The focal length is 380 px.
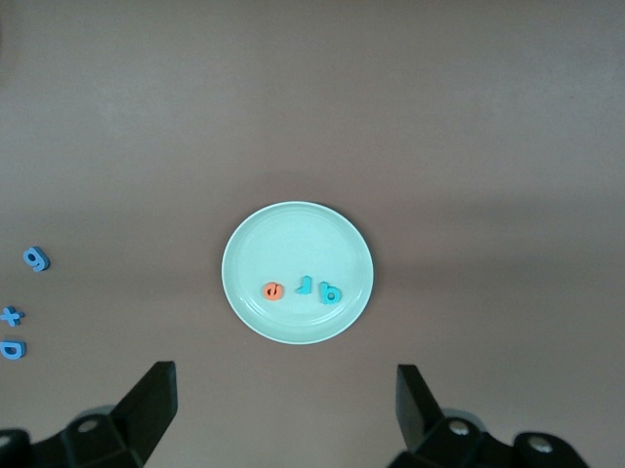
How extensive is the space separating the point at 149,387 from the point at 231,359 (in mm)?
456

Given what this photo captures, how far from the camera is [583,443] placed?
0.565m

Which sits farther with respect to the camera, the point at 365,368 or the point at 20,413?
the point at 20,413

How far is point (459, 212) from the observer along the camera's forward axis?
0.488 meters

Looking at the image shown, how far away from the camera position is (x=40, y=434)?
60.7 cm

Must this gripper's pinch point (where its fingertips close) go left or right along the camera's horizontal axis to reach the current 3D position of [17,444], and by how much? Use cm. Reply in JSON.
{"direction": "left", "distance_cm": 7.4}

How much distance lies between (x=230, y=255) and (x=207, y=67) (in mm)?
235

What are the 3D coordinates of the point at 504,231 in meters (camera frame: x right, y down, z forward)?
(0.247, -0.005, 0.491)

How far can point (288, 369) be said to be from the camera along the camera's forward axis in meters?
0.558

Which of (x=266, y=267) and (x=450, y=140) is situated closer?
(x=450, y=140)

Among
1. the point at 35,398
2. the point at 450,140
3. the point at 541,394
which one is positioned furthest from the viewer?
the point at 35,398

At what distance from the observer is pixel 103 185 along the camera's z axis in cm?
49.9

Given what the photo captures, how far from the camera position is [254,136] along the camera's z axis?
0.474 metres

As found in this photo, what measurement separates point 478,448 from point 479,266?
0.444m

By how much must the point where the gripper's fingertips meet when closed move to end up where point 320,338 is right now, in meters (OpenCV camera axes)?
(0.019, 0.081, 0.352)

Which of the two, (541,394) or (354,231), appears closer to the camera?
(354,231)

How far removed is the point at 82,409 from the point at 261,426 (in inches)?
11.21

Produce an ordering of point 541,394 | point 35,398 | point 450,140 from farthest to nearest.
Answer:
point 35,398 → point 541,394 → point 450,140

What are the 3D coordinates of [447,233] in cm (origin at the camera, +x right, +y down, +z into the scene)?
(17.4, -0.3, 49.5)

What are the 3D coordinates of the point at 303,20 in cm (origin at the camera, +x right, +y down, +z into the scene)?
(-1.4, -25.1, 43.9)

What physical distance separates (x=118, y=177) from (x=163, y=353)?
0.263 metres

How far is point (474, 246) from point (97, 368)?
1.900 ft

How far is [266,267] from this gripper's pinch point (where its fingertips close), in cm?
35.7

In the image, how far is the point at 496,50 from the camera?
0.438 m

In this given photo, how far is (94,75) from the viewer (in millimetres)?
464

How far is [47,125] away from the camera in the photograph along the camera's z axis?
1.580 ft

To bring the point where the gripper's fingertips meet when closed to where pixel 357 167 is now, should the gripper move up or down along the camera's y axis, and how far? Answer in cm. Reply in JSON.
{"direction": "up", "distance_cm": 14.6}
